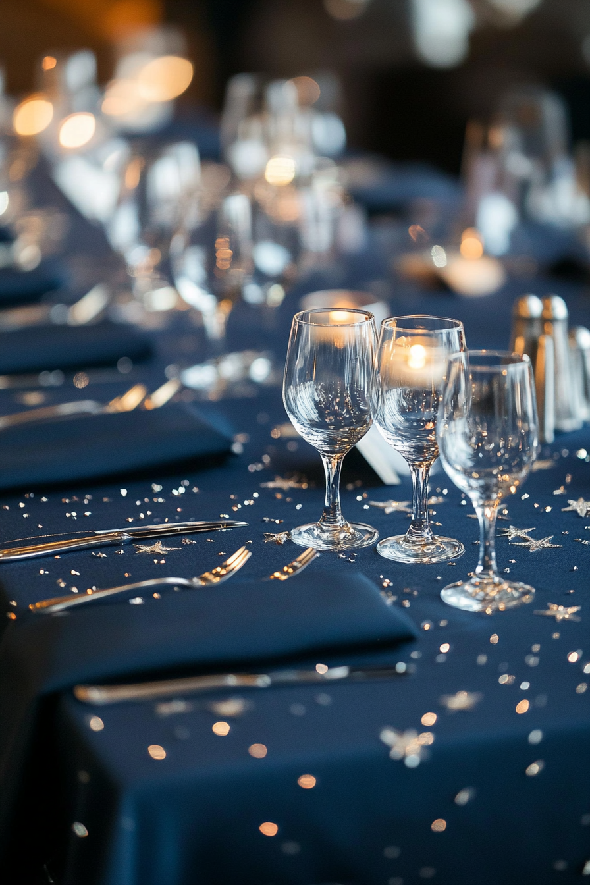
Planning a pinch grasp: is the blurred wine glass near (153, 216) narrower than the 0.16 meters finger gap? Answer yes or no.
yes

Please tell me how long the blurred wine glass near (153, 216) is.
0.182 meters

What does the silver cutlery near (230, 682) measure lengthwise?
0.199 meters

What's the clear stemmed glass near (488, 458)'s width?
0.061 meters

